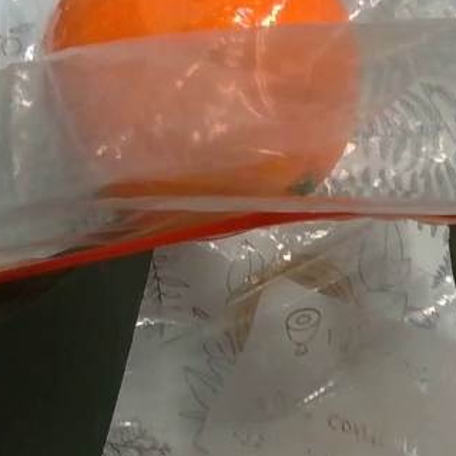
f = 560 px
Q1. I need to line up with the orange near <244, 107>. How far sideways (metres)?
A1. left 0.012

